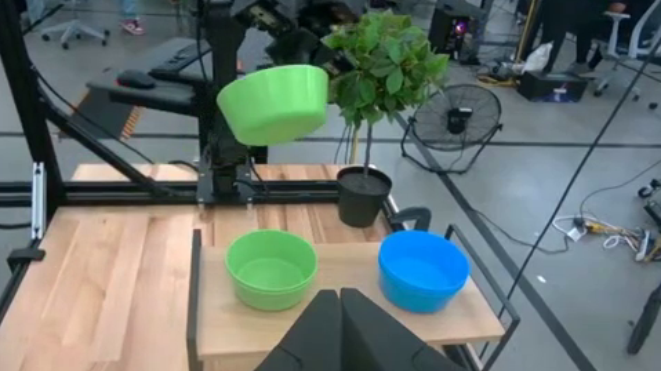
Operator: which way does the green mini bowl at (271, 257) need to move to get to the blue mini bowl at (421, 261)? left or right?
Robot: right
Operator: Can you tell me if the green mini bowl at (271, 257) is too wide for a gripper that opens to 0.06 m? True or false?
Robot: true
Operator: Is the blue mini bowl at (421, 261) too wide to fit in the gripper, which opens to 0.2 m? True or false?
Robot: false
